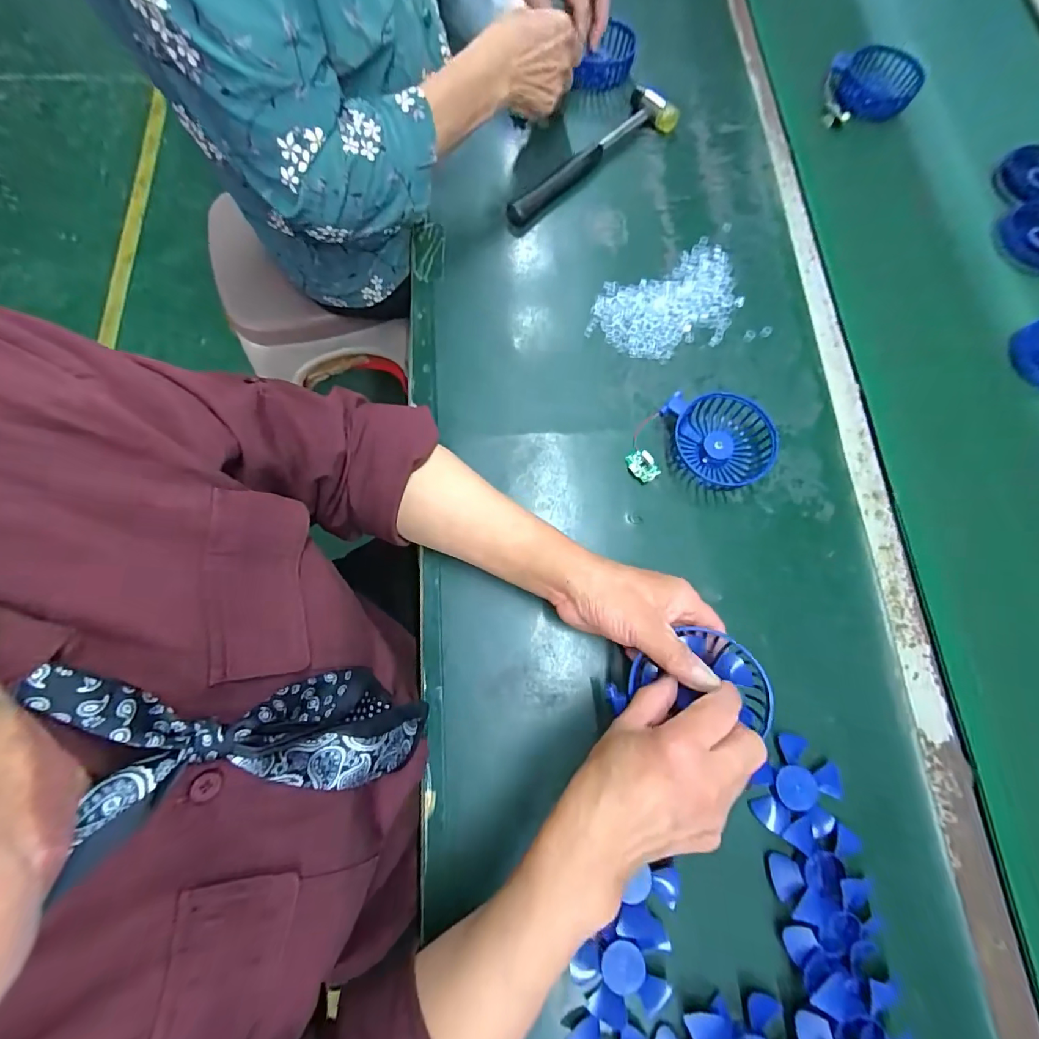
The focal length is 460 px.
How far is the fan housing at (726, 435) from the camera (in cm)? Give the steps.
Edges: (671, 441), (778, 441)
Actual size parallel to the image plane ~ 10.0 cm
Apparent size = 778 - 671 = 107 px
Depth = focal length * actual size / apparent size = 460 * 10.0 / 107 = 43.0 cm
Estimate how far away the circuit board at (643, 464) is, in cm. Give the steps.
Edges: (633, 451), (651, 482)
Actual size parallel to the image plane ~ 3.4 cm
Apparent size = sqrt((651 - 633)**2 + (482 - 451)**2) = 36 px
Depth = focal length * actual size / apparent size = 460 * 3.4 / 36 = 43.4 cm
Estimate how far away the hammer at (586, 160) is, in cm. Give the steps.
Edges: (516, 231), (663, 97)
Actual size parallel to the image plane ~ 22.7 cm
Apparent size = sqrt((663 - 516)**2 + (231 - 97)**2) = 199 px
Depth = focal length * actual size / apparent size = 460 * 22.7 / 199 = 52.5 cm
